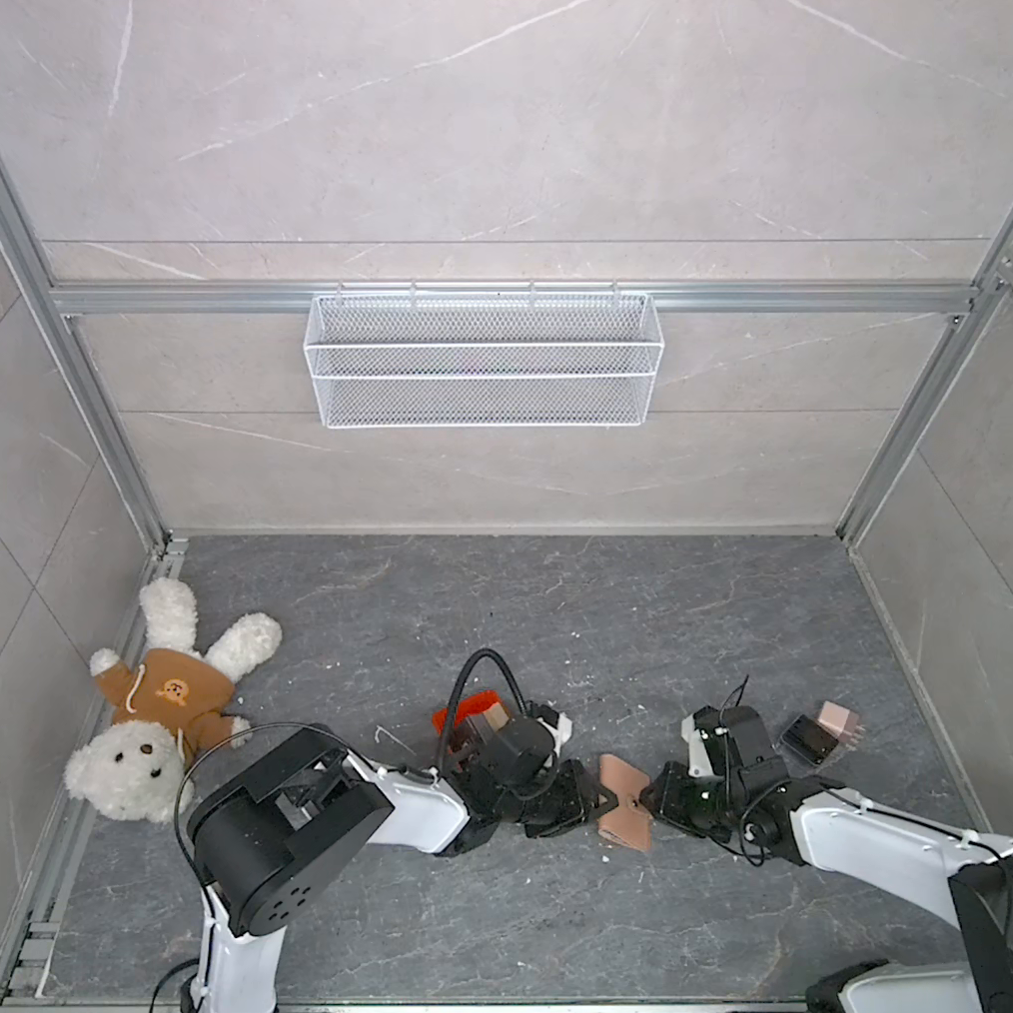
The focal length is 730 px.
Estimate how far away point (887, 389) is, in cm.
106.0
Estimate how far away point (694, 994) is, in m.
0.791
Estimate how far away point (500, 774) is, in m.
0.736
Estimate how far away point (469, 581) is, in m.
1.172
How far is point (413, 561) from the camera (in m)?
1.199
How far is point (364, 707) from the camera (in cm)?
101.8
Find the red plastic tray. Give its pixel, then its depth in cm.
(473, 706), 97.9 cm
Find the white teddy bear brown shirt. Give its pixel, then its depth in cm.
(183, 711), 93.1 cm
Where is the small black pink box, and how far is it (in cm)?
(812, 739), 96.0 cm
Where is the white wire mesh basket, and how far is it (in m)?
(609, 383), 1.005 m
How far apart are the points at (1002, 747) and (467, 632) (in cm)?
72.2
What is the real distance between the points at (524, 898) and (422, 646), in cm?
38.6
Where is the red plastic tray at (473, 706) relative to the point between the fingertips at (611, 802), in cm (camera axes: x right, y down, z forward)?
-16.9, -10.3, 9.0
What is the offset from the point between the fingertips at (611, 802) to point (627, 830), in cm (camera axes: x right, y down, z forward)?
2.0, 3.5, 0.4
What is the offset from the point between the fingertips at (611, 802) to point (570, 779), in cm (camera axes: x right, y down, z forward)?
-6.0, -4.7, -7.3
